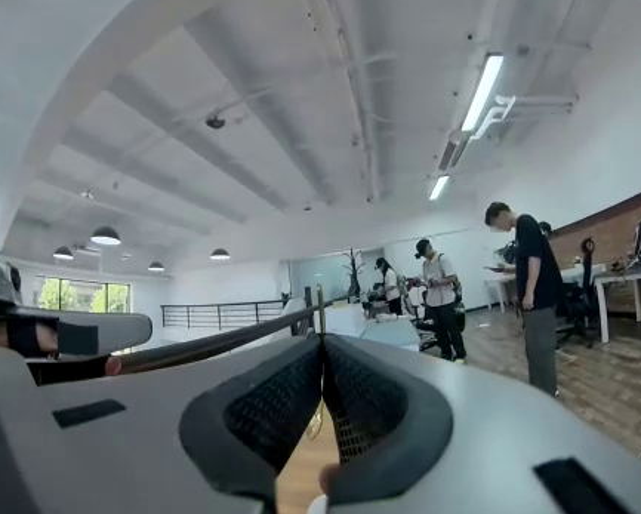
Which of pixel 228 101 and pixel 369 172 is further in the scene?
pixel 369 172

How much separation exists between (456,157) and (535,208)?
5.747 feet

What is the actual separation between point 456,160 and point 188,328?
7845 mm

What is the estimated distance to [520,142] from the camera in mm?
2786

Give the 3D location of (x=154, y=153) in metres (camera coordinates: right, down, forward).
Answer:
(-2.926, -1.727, 3.139)

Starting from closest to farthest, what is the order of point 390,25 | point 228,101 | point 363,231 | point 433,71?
point 390,25 < point 433,71 < point 228,101 < point 363,231

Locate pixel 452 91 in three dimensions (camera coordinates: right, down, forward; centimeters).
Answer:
(174.0, -213.5, 218.4)

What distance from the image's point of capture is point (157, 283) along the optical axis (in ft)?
21.169

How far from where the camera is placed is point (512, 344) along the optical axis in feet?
7.584

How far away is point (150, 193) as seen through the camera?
4.190m

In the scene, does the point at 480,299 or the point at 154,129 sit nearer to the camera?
the point at 154,129

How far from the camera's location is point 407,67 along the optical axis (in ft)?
6.271

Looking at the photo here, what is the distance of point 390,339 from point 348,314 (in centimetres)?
35.6

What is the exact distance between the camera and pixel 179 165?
11.909ft

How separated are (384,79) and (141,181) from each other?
14.737 feet

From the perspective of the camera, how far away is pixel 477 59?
1634mm

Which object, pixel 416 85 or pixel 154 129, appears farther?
pixel 154 129

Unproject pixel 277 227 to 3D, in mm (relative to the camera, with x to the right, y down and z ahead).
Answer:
(-1244, -843, 6348)

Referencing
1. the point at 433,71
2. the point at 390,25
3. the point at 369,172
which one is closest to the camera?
the point at 390,25

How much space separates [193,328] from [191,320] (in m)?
0.225

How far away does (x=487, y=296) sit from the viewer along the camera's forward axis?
4.550 meters

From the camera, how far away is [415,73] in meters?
1.984

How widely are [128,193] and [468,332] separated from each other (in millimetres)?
7396
